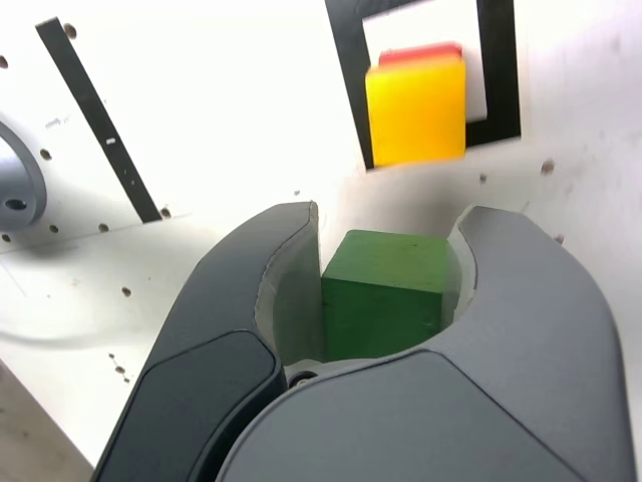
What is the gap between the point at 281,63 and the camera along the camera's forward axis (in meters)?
0.243

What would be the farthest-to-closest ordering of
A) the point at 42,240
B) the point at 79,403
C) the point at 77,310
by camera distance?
the point at 79,403 → the point at 77,310 → the point at 42,240

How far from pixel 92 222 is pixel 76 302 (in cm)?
10.5

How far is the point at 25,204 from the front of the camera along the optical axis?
1.040ft

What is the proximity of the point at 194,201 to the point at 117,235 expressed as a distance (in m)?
0.085

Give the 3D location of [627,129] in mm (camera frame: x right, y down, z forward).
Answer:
(181, -66, 227)

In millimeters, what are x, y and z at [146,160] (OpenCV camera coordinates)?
(-128, -61, 293)

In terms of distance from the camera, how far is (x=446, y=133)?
0.169 meters

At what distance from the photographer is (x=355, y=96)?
244 mm

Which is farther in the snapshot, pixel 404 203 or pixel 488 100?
pixel 404 203

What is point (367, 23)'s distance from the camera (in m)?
0.224

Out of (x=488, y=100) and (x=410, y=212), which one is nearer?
(x=488, y=100)

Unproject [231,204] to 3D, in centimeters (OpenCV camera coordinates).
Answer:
(-6.6, -2.8, 29.9)

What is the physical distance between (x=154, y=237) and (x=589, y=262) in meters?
0.331

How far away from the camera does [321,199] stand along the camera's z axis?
0.283 m

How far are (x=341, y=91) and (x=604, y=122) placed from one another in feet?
0.511

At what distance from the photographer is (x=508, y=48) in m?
0.218

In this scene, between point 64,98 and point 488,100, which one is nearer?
point 488,100

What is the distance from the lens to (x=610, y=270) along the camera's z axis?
0.270 metres

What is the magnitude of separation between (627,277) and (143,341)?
1.376 ft

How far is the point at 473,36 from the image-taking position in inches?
8.57

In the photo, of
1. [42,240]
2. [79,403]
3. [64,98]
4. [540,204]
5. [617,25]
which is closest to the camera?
[617,25]

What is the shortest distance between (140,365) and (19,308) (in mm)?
139
